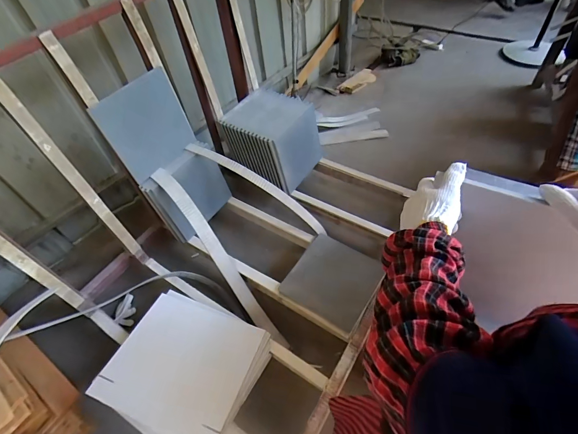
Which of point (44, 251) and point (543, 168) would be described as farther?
point (44, 251)

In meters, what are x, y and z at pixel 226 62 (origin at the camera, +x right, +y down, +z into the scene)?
(-0.359, -0.882, 1.842)

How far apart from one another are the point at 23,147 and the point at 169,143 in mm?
622

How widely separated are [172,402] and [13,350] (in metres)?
0.53

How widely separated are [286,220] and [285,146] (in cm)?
47.6

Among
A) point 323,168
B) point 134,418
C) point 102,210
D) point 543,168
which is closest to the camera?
point 134,418

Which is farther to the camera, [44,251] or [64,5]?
[44,251]

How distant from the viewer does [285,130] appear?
1.59 metres

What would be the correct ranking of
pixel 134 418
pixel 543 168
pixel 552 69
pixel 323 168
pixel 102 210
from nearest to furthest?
pixel 134 418
pixel 543 168
pixel 102 210
pixel 323 168
pixel 552 69

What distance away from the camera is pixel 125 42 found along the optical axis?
143.9cm

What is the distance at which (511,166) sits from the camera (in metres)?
1.85

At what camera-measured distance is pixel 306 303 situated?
1154 millimetres

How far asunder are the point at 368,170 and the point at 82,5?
1.56 m

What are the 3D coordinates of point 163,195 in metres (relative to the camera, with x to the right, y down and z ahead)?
(-0.471, -0.081, 1.212)

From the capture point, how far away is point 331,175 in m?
1.67

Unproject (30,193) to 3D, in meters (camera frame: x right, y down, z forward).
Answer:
(-1.116, -0.101, 1.390)

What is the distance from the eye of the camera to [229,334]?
3.502 ft

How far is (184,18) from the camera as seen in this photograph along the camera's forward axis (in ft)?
4.03

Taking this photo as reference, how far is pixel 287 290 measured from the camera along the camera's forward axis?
116.7 centimetres

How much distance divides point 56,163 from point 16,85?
1.722 ft

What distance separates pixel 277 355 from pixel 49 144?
0.95 meters

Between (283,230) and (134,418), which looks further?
(283,230)

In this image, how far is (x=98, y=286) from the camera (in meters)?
1.33
